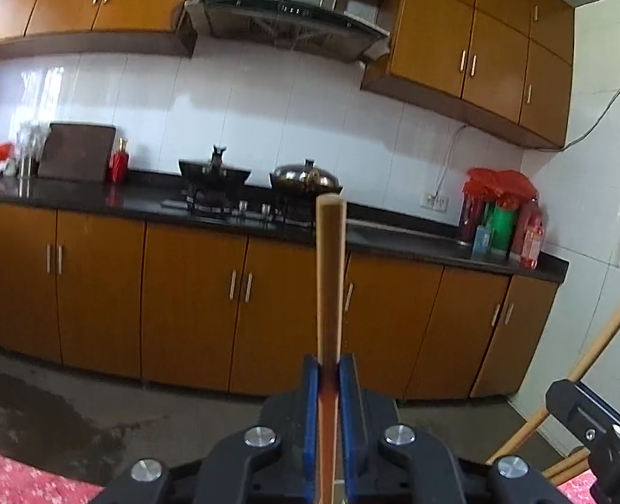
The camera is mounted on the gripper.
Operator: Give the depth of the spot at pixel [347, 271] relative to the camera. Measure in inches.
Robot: 51.1 in
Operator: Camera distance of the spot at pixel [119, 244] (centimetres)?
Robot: 113.5 cm
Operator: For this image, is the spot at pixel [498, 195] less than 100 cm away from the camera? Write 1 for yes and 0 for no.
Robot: 0
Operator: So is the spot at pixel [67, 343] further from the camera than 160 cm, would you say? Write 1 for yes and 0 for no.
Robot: 0
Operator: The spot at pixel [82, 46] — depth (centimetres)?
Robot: 127.0 cm
